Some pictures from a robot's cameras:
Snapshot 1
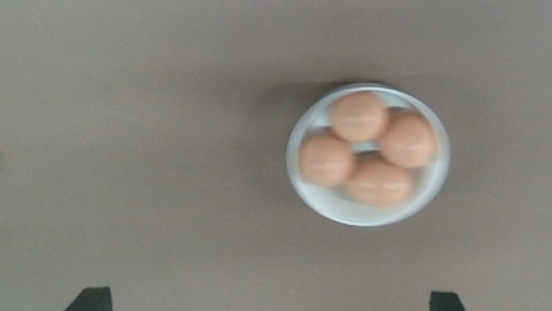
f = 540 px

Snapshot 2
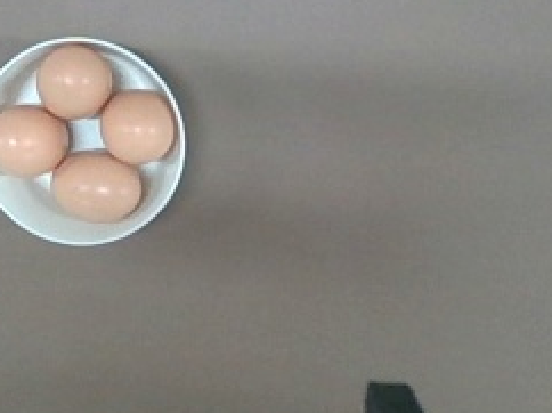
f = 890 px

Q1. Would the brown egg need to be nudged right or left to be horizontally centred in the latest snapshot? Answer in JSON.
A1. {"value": "right"}

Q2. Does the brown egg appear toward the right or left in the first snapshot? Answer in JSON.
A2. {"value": "right"}

